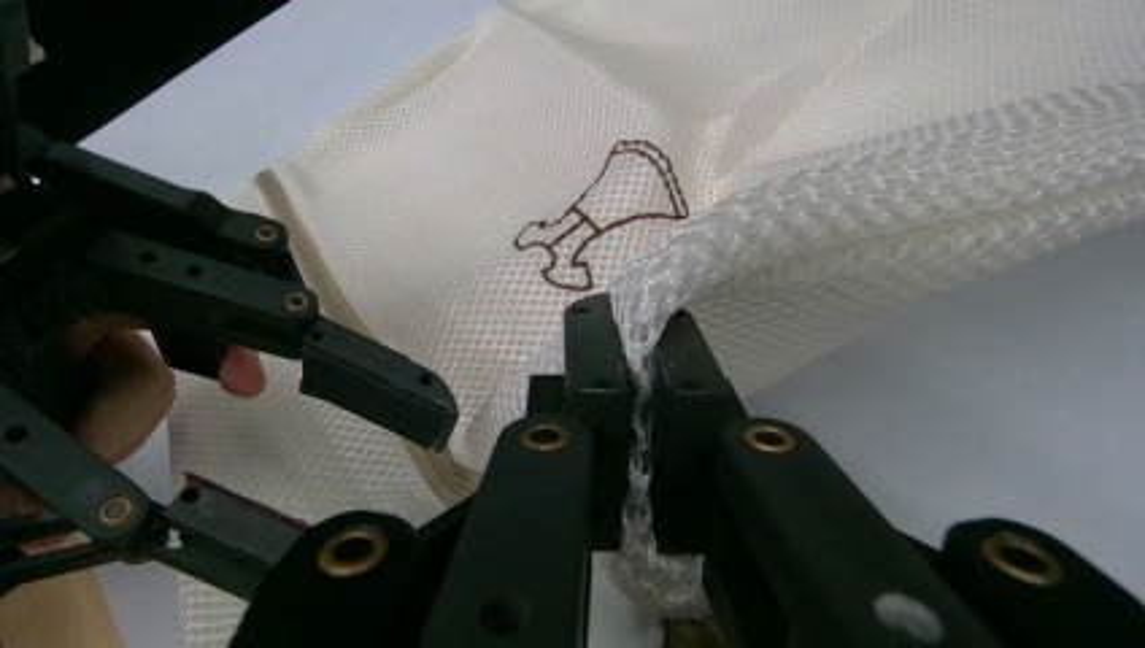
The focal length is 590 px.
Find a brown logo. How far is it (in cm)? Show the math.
Position in the image: (633, 193)
Edges: (544, 278), (669, 165)
Apparent span = sqrt((669 - 544)^2 + (278 - 165)^2) = 169 px
Physical span: about 7.4 cm
Depth = focal length * physical span / apparent span = 590 * 7.4 / 169 = 25.8 cm
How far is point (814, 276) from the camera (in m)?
0.13
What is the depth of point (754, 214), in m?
0.11
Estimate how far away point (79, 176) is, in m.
0.15
